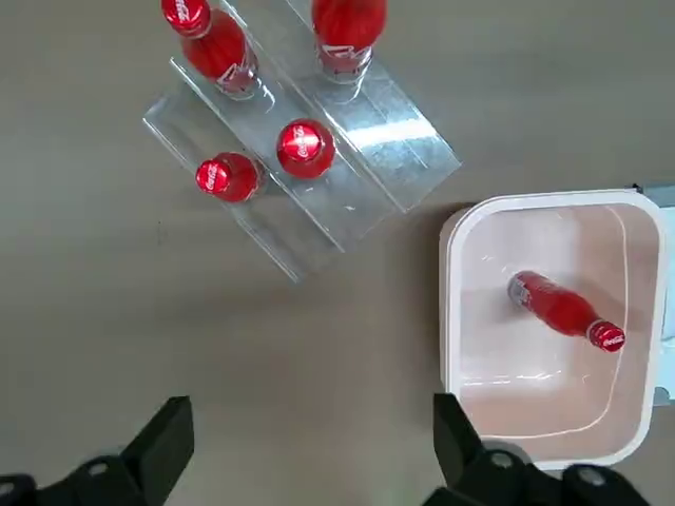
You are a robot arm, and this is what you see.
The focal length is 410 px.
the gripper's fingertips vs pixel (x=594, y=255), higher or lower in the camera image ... Lower.
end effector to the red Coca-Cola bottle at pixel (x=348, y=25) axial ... 13.0 centimeters.
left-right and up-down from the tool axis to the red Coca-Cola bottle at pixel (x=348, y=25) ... Right: 1.4 centimeters and up: 18.9 centimeters.
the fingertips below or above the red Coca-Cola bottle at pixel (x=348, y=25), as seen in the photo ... Below.
